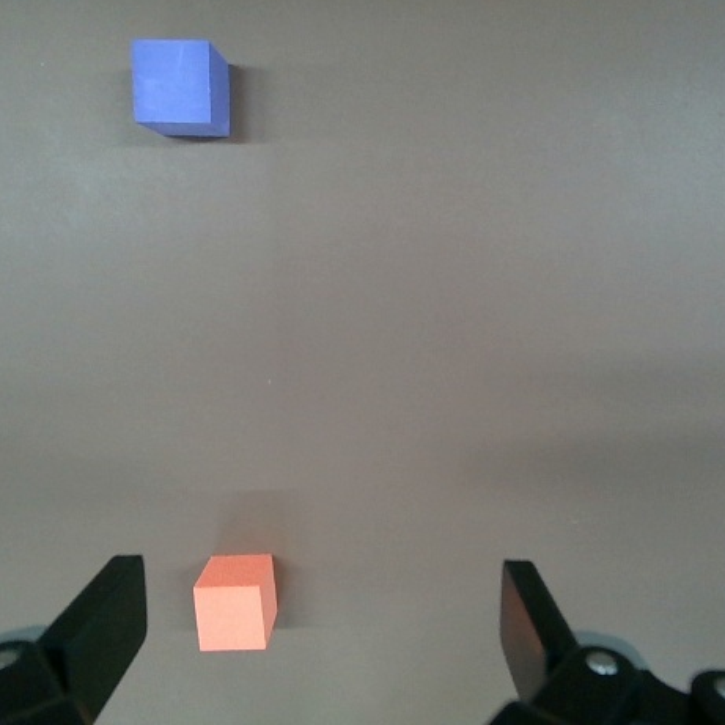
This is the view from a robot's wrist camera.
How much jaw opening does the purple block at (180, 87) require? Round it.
Approximately 8 cm.

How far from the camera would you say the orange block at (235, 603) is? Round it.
Approximately 54 cm.

